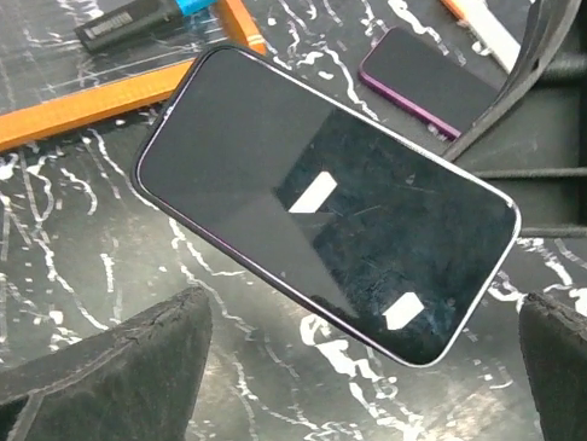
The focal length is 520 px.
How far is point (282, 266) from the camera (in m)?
0.195
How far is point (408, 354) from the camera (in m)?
0.186
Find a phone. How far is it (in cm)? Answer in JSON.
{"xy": [368, 228], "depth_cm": 19.2}
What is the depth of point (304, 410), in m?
0.344
